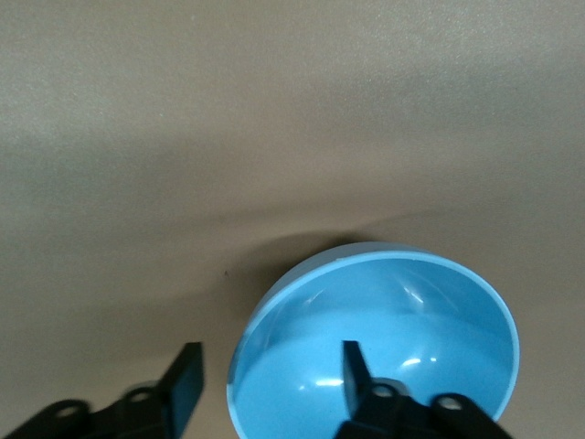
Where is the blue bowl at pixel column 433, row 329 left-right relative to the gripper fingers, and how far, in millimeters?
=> 87 mm right.
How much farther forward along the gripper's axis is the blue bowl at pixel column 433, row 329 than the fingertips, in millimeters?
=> ~32 mm.
